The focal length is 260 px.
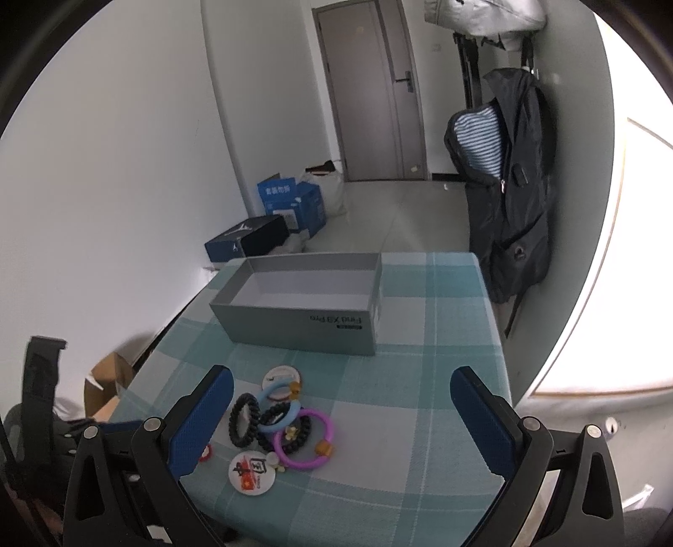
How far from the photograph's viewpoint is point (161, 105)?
689mm

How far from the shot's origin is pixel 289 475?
168 mm

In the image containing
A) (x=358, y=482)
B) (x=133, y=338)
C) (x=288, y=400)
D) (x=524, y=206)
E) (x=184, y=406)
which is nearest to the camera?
(x=184, y=406)

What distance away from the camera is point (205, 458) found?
0.592 feet

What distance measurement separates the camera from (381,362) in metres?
0.247

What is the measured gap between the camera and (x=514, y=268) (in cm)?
39.6

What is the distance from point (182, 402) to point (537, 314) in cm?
59.9

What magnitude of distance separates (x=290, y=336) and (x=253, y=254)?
90.3 cm

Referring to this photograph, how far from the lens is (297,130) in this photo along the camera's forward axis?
1.726 meters

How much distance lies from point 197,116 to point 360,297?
1.259 meters

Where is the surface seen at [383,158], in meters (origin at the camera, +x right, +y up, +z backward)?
(0.384, 1.291, -2.256)

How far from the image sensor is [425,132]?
1.943 meters

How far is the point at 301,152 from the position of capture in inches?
72.30

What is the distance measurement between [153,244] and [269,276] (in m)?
0.873

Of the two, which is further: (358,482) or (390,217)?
(390,217)

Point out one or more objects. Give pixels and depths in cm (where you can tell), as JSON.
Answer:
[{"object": "black hair tie", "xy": [244, 418]}, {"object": "badge", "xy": [253, 471], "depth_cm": 16.8}, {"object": "open grey box", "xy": [303, 303]}, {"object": "purple ring", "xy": [305, 438]}, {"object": "black backpack", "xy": [509, 185], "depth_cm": 35.3}]

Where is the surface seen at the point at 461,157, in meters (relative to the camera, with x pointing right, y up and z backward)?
(0.192, 0.218, -0.351)

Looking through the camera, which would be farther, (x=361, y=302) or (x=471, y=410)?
(x=361, y=302)
